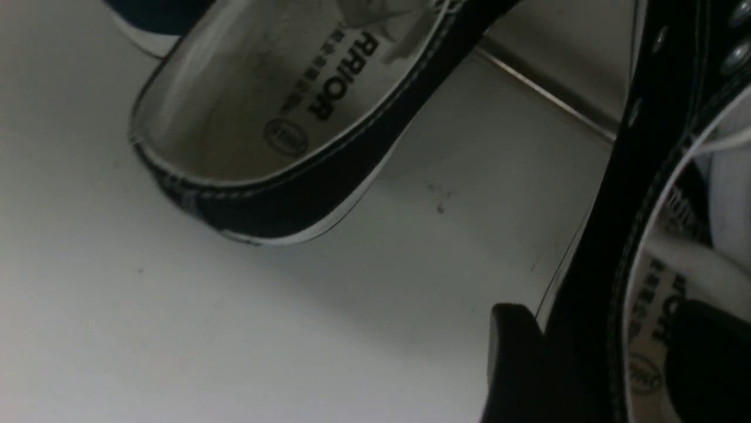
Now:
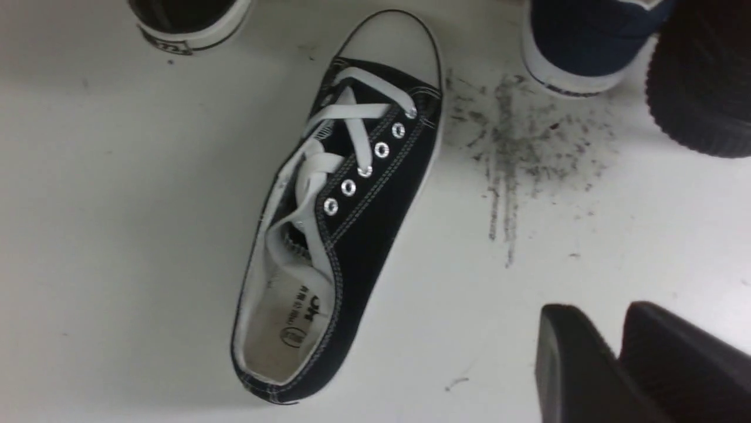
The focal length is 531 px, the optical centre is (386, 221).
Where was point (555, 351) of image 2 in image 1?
on the gripper
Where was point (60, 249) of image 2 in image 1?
[55, 408]
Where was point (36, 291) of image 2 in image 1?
out of view
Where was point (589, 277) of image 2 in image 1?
out of view
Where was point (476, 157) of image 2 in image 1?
out of view
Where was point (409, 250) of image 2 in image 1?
out of view
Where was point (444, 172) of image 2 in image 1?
out of view
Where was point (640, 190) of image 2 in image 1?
out of view
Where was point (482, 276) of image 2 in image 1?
out of view
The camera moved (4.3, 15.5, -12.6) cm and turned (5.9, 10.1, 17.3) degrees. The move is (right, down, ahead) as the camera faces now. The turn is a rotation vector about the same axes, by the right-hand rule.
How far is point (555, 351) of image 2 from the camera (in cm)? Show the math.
In image 1: it moves with the camera, so can't triangulate
Estimated depth ~ 9.3 cm
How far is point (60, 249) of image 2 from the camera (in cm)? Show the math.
In image 1: (55, 408)
Lens distortion: small
With the camera's turn undone = (55, 408) rotated by (-5.9, -10.1, -17.3) degrees = (-18, 627)
Disparity in y = 627 - 249 = 378 px
Pixels from centre = 627 - 221 = 406 px
Depth = (focal length * move down - pixels from centre * move ahead) / disparity = (531 * 15.5 - 406 * (-12.6)) / 378 = (8230.5 - (-5115.6)) / 378 = 13346.1 / 378 = 35.3 cm
